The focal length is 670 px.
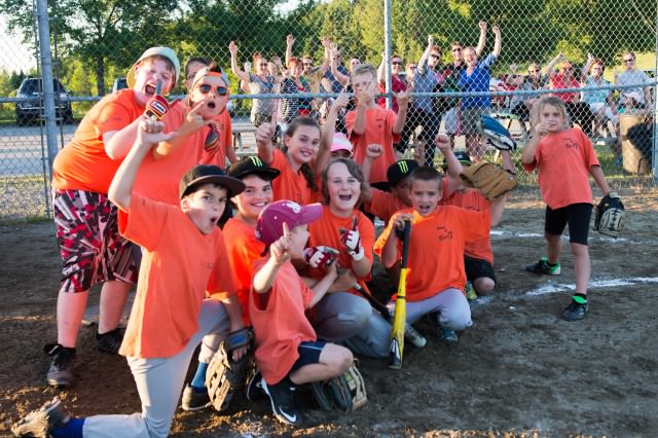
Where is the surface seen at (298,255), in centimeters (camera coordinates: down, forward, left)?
(19, 347, 16)

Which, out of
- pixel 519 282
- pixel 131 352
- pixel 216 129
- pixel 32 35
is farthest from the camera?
pixel 32 35

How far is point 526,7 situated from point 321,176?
13246mm

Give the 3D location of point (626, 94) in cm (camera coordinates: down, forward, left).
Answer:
(-204, 1098, -485)

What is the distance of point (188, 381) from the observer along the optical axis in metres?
3.53

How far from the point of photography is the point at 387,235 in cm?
418

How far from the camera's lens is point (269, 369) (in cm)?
315

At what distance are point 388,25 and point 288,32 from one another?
250 inches

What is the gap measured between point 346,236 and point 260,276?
738 millimetres

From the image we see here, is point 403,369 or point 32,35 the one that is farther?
point 32,35

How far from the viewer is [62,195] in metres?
3.57

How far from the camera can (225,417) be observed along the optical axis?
125 inches

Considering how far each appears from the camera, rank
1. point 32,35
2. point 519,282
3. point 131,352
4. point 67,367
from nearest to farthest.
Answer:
point 131,352, point 67,367, point 519,282, point 32,35

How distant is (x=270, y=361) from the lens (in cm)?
315

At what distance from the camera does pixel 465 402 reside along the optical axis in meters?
3.27

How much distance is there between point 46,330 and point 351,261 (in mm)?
1976

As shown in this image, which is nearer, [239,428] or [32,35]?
[239,428]

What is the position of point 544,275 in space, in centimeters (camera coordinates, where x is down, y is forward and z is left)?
(45, 537, -172)

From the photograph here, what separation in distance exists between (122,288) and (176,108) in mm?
1075

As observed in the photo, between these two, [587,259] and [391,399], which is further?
[587,259]

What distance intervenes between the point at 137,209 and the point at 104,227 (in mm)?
980

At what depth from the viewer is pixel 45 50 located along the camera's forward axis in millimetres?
6875

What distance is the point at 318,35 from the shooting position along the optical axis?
13797 millimetres
